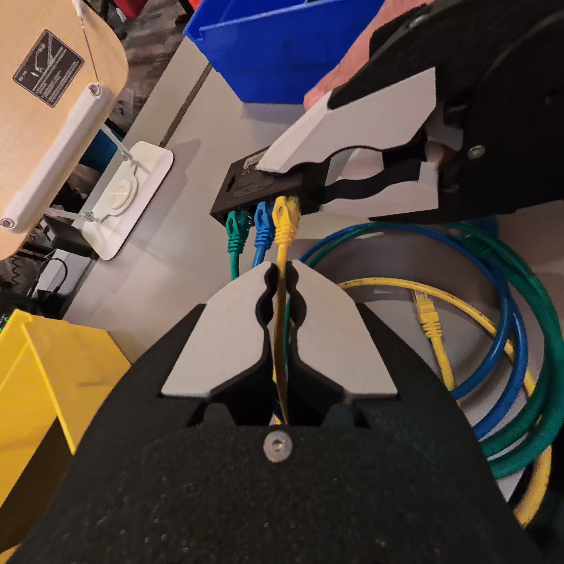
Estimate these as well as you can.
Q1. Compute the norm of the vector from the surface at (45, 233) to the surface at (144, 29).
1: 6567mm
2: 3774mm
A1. 2

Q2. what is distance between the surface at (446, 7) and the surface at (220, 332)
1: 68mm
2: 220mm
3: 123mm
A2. 3

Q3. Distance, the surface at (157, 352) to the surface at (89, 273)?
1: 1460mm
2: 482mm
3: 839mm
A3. 2

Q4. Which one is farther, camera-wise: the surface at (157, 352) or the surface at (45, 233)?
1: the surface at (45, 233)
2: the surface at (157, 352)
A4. 1

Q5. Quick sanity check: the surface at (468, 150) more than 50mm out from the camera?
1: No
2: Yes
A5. 2

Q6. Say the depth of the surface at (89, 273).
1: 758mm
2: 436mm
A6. 2

